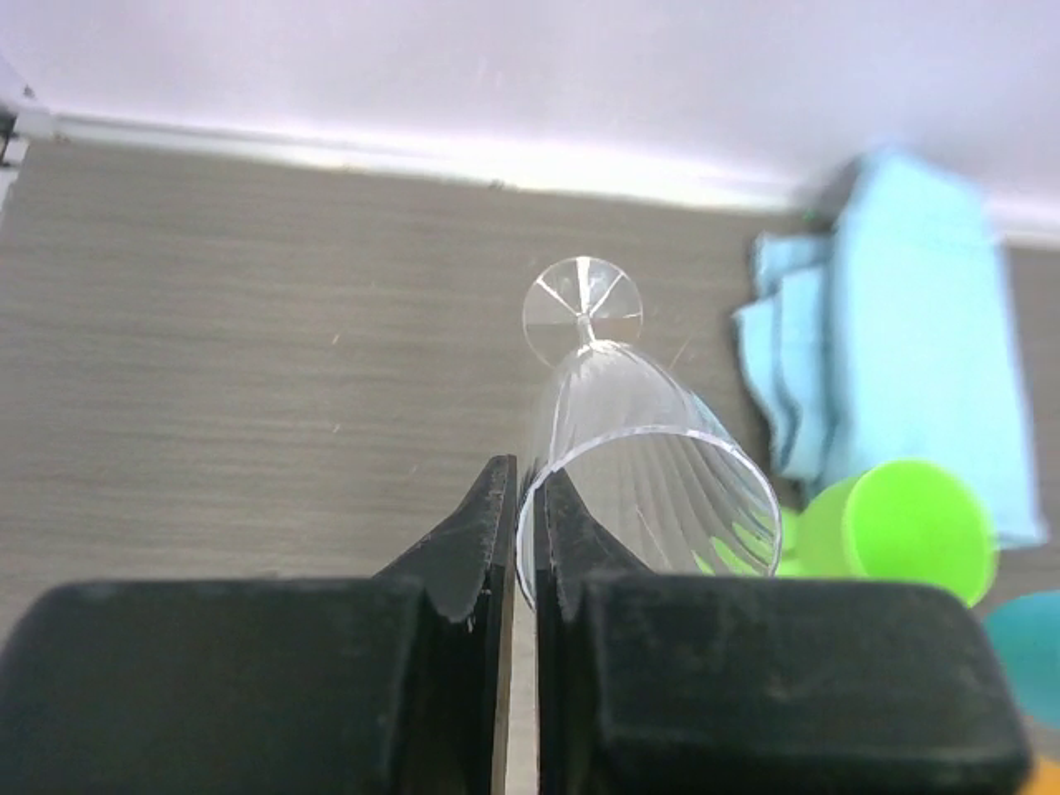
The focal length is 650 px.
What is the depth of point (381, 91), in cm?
51.7
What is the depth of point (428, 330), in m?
0.519
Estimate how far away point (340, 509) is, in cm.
47.2
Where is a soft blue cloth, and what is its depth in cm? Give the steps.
Location: (878, 335)
Endpoints: (749, 382), (1013, 339)
Span in the image = √((1013 - 749)² + (382 - 339)²) = 267 px
Physical span ≈ 20.8 cm
Distance = focal length × physical span / span in the image = 650 × 20.8 / 267 = 50.6 cm
